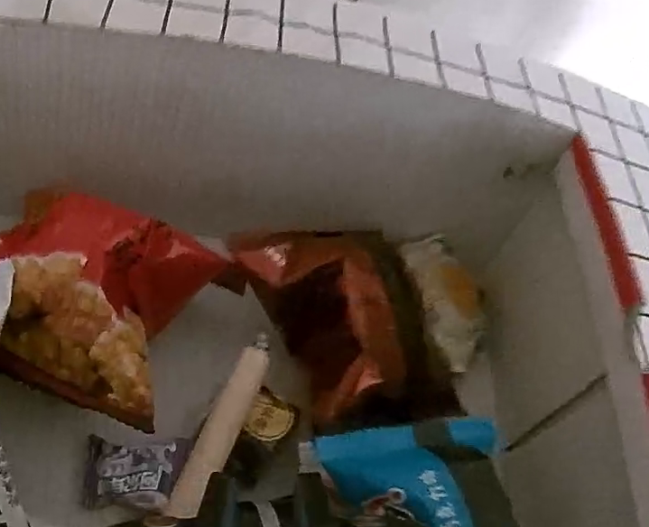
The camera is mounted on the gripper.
Range to the dark orange bag at (336, 314) in cm? Answer in a sentence.
=> Measured from the camera, the dark orange bag at (336, 314) is 24.2 cm away.
What's the camera depth reading for the surface at (163, 475) in cm? Tell me briefly.
=> The surface at (163, 475) is at a depth of 21.7 cm.
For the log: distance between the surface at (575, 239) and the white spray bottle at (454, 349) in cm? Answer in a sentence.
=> I can't answer that: there isn't a white spray bottle in the photo.
Locate a blue packet and estimate the distance from the camera (cm).
=> (399, 467), 20.3 cm
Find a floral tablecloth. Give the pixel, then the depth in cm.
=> I don't see a floral tablecloth.
Find a red chip bag and give the pixel.
=> (110, 260)
